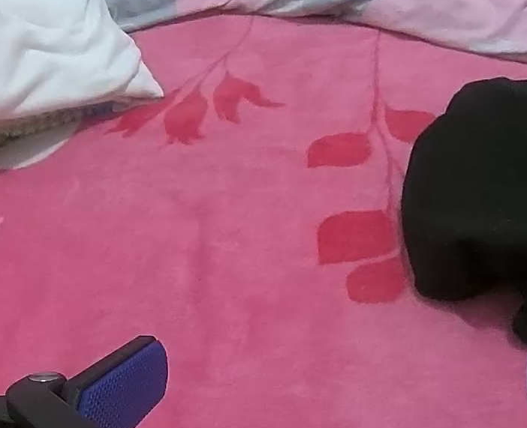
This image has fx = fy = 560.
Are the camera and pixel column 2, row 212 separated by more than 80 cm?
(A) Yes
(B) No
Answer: B
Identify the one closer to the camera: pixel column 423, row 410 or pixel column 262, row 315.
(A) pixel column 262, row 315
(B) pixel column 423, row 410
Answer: B
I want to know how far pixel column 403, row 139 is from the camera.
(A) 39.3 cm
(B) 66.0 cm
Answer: A
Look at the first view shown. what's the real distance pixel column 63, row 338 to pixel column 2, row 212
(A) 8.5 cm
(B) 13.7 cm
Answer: B
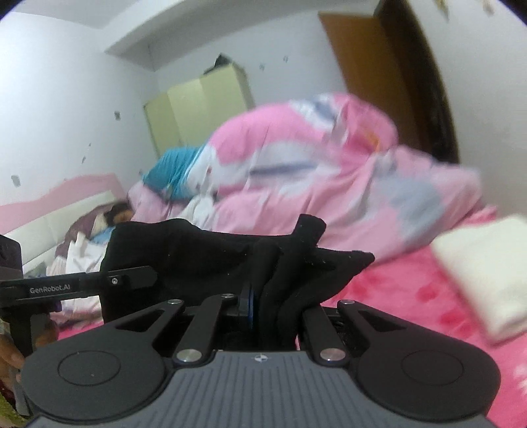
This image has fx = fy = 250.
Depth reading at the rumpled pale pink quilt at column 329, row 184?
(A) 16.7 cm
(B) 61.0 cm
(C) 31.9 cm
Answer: B
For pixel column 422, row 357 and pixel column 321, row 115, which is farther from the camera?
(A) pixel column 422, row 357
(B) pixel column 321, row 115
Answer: B
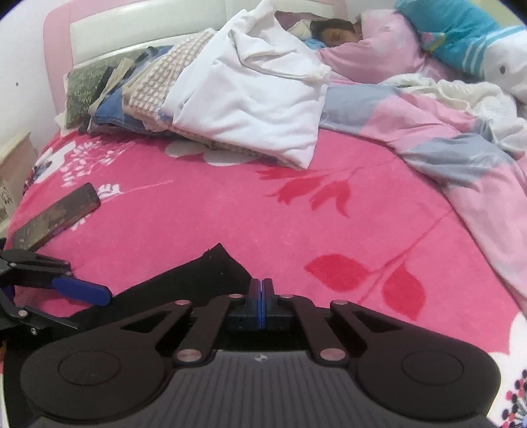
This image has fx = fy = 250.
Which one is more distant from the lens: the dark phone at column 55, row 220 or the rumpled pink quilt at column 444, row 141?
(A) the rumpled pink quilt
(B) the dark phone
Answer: A
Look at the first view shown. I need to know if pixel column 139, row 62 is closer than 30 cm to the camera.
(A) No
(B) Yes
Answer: A
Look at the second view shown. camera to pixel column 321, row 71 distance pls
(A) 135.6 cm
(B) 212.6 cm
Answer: B
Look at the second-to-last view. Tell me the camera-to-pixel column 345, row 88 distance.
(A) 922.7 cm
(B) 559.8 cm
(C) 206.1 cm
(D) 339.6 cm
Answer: C
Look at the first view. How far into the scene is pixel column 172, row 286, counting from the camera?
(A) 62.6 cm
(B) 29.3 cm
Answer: B
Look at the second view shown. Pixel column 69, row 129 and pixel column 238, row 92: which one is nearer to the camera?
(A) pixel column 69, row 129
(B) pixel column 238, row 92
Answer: A
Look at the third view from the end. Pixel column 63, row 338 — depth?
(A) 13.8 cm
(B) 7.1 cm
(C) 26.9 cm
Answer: C
